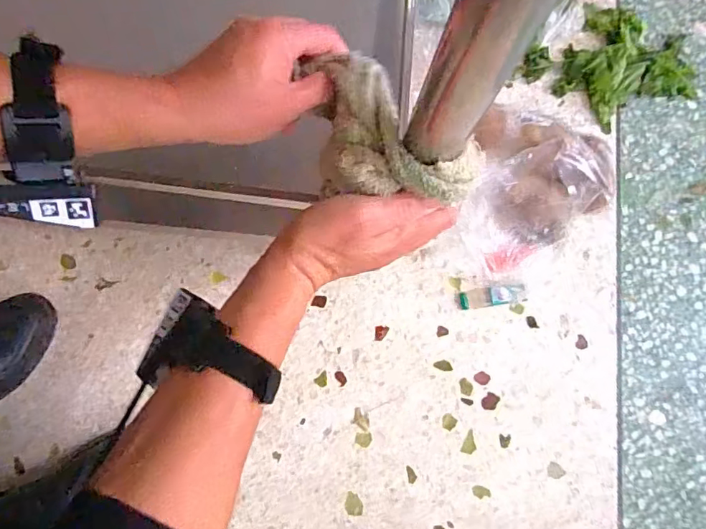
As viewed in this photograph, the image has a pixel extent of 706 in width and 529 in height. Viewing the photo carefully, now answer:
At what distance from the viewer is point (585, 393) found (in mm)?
648

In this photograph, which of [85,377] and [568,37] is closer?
[85,377]

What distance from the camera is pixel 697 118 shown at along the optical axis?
2.430 ft

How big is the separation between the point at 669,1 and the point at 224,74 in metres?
0.74

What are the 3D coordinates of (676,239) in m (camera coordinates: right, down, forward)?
(0.414, -0.033, 0.702)

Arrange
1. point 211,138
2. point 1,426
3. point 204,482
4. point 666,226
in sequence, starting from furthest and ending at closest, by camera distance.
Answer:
point 666,226 > point 1,426 > point 211,138 > point 204,482

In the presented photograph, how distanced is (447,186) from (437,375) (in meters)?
0.35

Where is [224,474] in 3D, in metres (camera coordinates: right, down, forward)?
(-0.074, 0.120, 0.294)

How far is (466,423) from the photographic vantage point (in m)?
0.63

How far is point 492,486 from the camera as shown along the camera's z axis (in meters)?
0.62

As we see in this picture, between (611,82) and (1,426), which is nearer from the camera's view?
(1,426)

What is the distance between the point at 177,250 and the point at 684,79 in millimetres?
718

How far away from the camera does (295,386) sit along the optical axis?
0.62m

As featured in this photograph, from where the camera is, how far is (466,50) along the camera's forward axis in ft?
0.82

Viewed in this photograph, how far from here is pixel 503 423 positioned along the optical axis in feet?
2.07

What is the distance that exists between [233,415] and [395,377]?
35.2cm

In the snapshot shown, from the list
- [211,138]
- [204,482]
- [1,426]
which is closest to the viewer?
[204,482]

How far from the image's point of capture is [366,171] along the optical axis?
1.138 feet

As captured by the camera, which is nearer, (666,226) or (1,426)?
(1,426)

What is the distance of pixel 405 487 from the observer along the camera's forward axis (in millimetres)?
606

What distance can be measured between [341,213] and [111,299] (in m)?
0.41

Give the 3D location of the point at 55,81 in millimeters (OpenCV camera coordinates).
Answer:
(-166, -102, 279)

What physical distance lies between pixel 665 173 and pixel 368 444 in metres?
0.53
